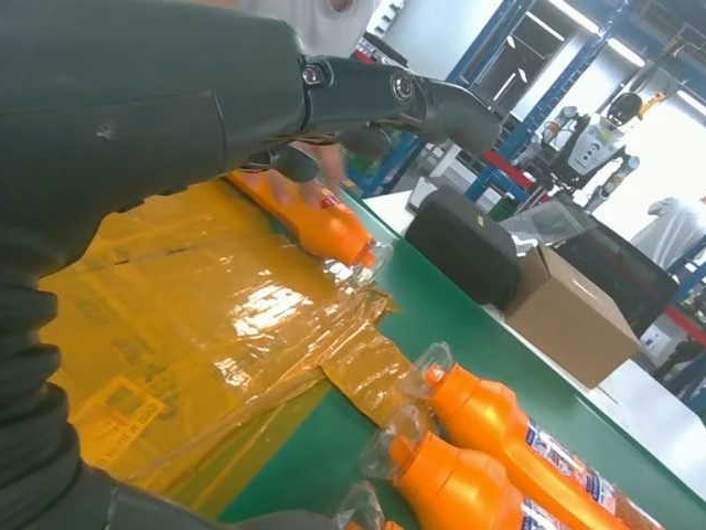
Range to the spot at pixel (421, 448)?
Roughly 34.3 cm.
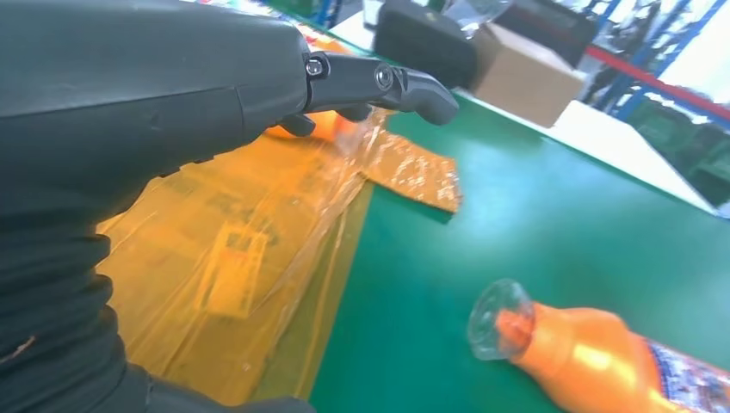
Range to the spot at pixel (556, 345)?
Roughly 25.2 cm.
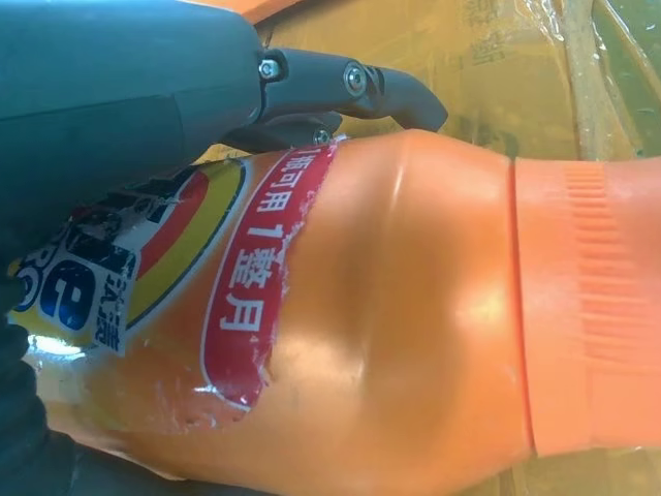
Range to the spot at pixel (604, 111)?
Roughly 14.4 cm.
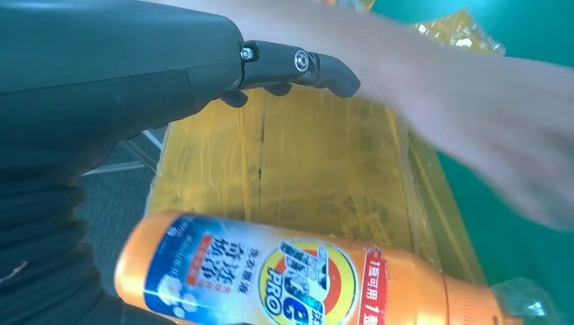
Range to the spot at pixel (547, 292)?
Roughly 21.3 cm.
